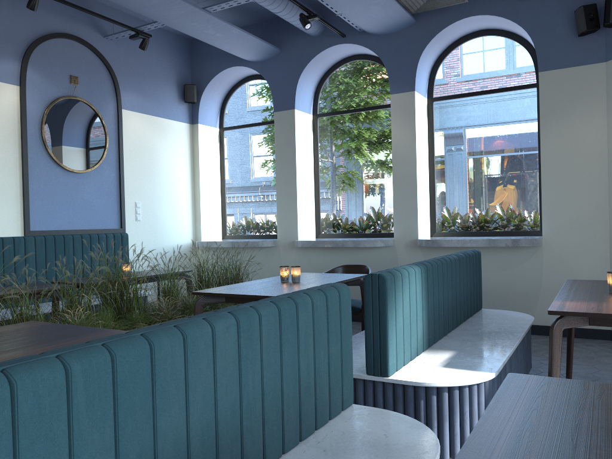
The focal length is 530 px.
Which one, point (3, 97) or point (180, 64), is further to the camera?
point (180, 64)

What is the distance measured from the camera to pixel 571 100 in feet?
17.2

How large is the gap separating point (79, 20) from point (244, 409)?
5873 mm

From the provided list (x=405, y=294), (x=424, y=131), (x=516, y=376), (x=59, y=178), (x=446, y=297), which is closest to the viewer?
(x=516, y=376)

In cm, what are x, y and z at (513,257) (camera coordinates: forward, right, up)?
(554, 217, -30)

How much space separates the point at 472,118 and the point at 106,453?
19.3 feet

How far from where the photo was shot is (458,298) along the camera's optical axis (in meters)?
3.73

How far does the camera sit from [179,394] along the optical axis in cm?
130

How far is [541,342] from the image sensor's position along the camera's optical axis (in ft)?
16.7

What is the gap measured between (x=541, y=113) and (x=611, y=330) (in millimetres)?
2237

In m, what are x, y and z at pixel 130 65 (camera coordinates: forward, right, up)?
(6.68, -2.21, 2.07)

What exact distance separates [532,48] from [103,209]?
523 centimetres

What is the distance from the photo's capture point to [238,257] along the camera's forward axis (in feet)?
24.0

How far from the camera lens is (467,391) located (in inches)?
98.0

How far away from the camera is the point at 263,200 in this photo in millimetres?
7679

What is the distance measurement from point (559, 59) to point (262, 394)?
504 centimetres

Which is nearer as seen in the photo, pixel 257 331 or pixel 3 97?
pixel 257 331

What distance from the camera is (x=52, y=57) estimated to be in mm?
5729

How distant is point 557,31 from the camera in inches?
208

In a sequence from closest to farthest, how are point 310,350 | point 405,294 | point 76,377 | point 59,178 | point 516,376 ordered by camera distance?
point 76,377 → point 516,376 → point 310,350 → point 405,294 → point 59,178

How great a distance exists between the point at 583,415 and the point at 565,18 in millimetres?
5168

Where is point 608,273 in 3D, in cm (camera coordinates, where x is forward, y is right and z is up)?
(306, 175, -25)

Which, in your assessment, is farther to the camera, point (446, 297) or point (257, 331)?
point (446, 297)
